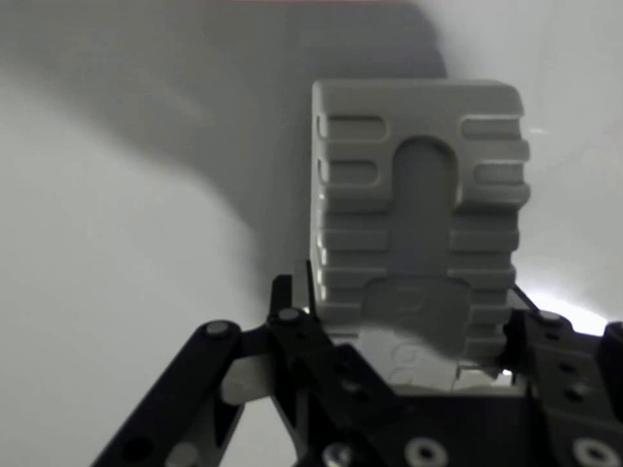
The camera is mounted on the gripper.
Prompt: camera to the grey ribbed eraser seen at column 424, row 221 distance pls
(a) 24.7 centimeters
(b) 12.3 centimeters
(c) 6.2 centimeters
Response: (b) 12.3 centimeters

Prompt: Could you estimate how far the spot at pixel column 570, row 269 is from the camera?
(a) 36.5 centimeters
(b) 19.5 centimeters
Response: (b) 19.5 centimeters

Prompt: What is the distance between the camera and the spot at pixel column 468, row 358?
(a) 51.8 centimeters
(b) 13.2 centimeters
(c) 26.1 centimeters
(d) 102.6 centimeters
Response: (b) 13.2 centimeters

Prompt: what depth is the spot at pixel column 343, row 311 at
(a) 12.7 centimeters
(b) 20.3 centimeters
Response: (a) 12.7 centimeters

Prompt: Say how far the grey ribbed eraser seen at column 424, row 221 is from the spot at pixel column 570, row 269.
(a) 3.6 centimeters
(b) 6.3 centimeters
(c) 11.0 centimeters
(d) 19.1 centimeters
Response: (c) 11.0 centimeters

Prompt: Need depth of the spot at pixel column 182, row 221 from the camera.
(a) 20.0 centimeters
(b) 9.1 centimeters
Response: (a) 20.0 centimeters

